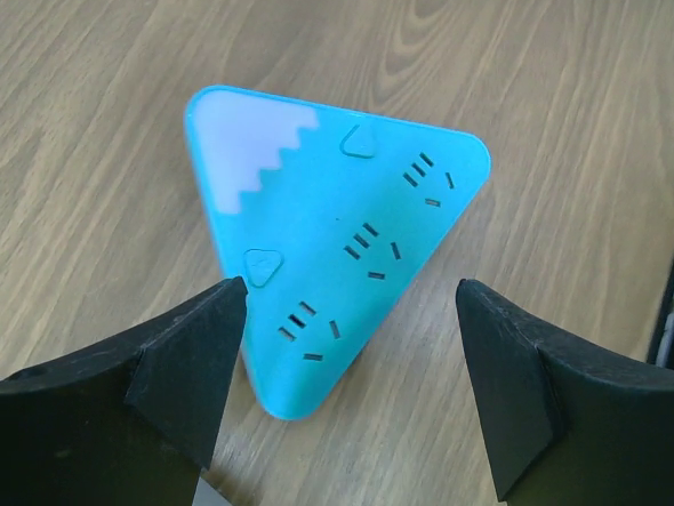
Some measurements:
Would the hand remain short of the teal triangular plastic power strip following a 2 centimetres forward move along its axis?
yep
